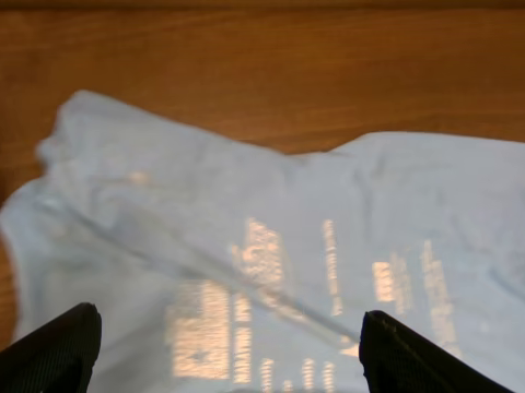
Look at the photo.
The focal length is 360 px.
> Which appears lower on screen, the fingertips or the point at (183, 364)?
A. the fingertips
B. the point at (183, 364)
B.
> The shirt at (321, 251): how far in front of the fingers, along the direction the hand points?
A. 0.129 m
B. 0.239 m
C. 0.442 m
B.
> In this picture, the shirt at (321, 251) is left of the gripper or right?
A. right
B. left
A.
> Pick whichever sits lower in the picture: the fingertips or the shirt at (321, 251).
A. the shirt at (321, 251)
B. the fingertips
B.
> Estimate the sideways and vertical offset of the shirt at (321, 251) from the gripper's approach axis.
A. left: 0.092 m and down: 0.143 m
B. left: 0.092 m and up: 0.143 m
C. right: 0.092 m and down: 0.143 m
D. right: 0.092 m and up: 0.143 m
C.
